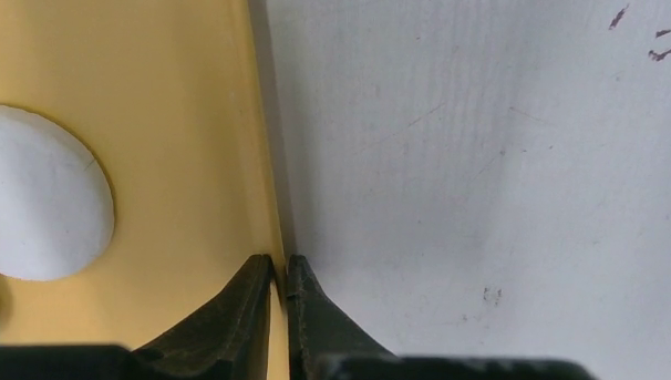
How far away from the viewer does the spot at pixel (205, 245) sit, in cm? 14.3 cm, roughly.
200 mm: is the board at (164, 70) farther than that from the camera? nope
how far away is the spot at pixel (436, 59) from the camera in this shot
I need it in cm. I'd estimate 11.9 cm.
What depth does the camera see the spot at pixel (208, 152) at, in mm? Its depth is about 127 mm.
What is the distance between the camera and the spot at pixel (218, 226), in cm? Depth: 13.9 cm.
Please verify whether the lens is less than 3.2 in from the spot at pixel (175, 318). nope
